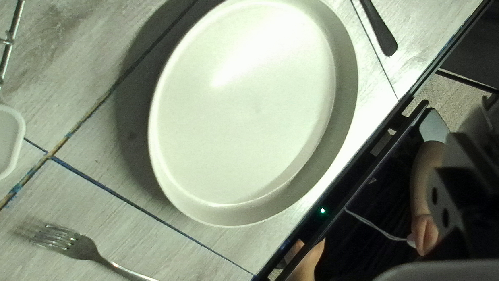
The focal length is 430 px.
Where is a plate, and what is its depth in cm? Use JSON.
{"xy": [255, 97], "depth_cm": 45.0}
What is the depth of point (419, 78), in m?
0.625
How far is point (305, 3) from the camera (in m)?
0.426
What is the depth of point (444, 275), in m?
0.079
